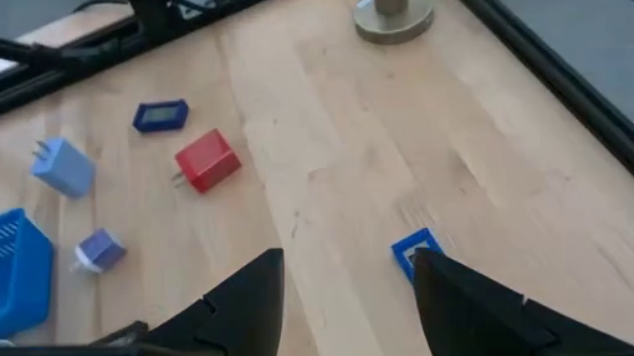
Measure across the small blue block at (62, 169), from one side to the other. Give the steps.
Physical size ≈ 4.8 cm
Edges: (52, 185), (76, 149)
Size in the image = √((76 − 52)² + (185 − 149)²) = 43 px
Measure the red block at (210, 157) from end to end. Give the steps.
Physical size ≈ 5.5 cm
Edges: (185, 176), (228, 145)
Size in the image = √((228 − 185)² + (176 − 145)²) = 53 px
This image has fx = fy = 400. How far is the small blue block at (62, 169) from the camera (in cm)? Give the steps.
Depth = focal length × physical size / size in the image = 400 × 4.8 / 43 = 44.7 cm
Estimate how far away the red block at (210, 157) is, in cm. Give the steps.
Depth = focal length × physical size / size in the image = 400 × 5.5 / 53 = 41.5 cm
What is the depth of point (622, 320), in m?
0.29
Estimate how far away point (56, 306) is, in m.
0.40
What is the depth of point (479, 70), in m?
0.43
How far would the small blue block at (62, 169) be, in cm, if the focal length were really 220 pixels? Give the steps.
Depth = focal length × physical size / size in the image = 220 × 4.8 / 43 = 24.6 cm
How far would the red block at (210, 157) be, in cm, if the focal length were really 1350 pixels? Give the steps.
Depth = focal length × physical size / size in the image = 1350 × 5.5 / 53 = 140.1 cm
